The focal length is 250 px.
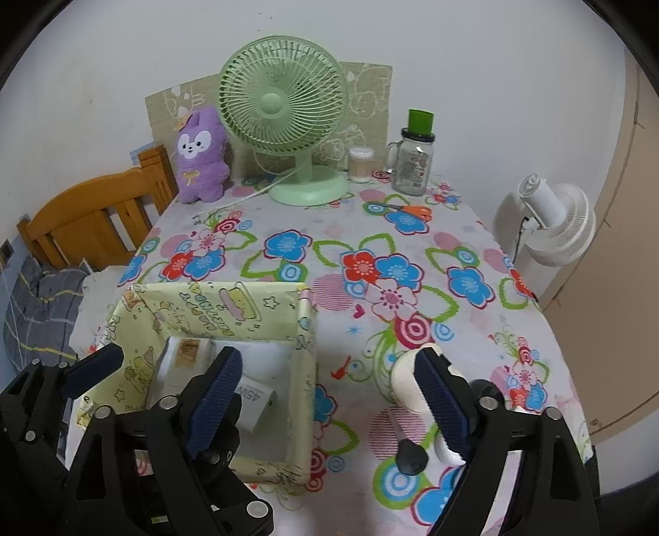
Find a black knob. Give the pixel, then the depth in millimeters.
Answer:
(410, 454), 189 millimeters

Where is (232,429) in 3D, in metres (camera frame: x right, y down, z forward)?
(-0.041, 0.063, 0.091)

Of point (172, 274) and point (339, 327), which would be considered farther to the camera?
point (172, 274)

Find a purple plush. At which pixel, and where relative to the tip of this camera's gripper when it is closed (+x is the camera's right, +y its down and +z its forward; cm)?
(200, 155), offset (-27.1, -30.7, 31.2)

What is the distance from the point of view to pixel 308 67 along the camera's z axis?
0.846 feet

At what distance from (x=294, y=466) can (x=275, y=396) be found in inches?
4.32

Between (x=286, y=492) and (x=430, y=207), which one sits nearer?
(x=286, y=492)

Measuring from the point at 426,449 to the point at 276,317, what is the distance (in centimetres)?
19.6

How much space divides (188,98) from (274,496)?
72.5cm

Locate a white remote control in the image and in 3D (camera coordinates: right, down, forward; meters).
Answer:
(185,355), at (-0.150, 0.077, 0.232)

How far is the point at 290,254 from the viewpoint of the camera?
38.3cm

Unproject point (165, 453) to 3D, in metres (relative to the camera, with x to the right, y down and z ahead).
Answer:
(-0.045, 0.048, 0.048)

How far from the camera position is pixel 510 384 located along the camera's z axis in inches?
8.89

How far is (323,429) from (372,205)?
0.401 meters

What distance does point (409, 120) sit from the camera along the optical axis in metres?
0.406

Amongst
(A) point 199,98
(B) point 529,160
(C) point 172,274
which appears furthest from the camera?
(B) point 529,160

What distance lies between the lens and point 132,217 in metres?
0.578

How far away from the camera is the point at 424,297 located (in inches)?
12.60

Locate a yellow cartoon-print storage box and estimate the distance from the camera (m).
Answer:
(305, 330), 0.179 m

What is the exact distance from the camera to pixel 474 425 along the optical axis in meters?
0.061

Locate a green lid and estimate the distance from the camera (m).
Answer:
[421, 122], 0.396 m

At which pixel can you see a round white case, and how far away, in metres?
(406, 384), 0.234 metres

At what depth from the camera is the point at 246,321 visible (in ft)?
0.767
